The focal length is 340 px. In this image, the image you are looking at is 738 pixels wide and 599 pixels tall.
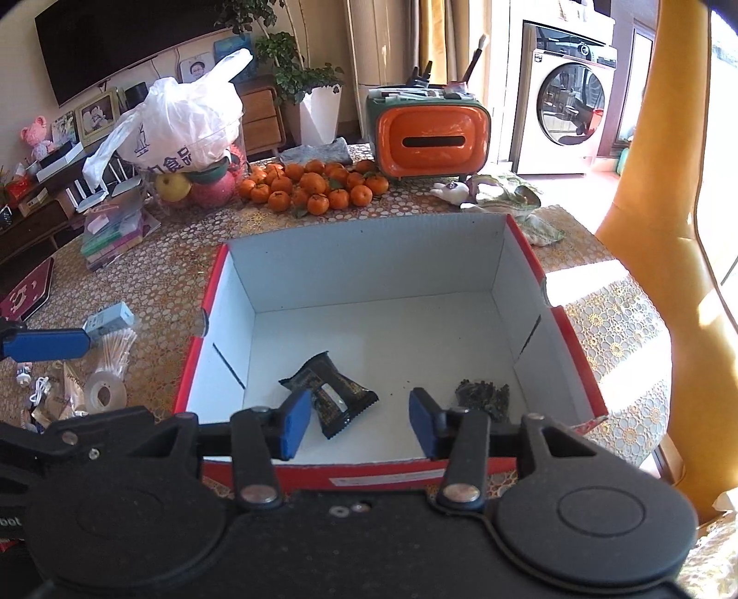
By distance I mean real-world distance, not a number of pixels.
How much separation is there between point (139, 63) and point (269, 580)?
2.190 metres

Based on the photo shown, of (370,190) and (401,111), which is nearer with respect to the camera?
(401,111)

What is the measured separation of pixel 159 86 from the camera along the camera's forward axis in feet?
1.319

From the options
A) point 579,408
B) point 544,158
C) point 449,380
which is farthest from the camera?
point 544,158

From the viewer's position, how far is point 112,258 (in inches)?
19.99

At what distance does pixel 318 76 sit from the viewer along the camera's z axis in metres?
1.342

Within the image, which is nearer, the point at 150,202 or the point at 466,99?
the point at 466,99

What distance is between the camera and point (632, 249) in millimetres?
481

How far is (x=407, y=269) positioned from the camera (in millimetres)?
351

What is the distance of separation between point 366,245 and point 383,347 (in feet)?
0.336

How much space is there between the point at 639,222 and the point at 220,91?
76.0 centimetres

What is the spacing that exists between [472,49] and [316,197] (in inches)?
47.68

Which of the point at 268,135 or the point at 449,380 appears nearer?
the point at 449,380

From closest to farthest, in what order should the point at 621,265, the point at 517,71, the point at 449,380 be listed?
1. the point at 449,380
2. the point at 621,265
3. the point at 517,71

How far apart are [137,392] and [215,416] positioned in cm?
16.5

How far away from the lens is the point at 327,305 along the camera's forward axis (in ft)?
1.261

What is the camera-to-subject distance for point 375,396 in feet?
0.971

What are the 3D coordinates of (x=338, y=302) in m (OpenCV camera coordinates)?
(-0.025, -0.013, 0.383)

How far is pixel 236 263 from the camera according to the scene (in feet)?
1.080

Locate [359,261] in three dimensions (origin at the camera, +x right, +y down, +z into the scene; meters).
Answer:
(-0.002, -0.052, 0.339)

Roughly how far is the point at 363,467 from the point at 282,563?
0.464 feet

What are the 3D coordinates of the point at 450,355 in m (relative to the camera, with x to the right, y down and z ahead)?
(0.089, 0.041, 0.332)

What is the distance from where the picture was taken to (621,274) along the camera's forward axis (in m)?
0.383
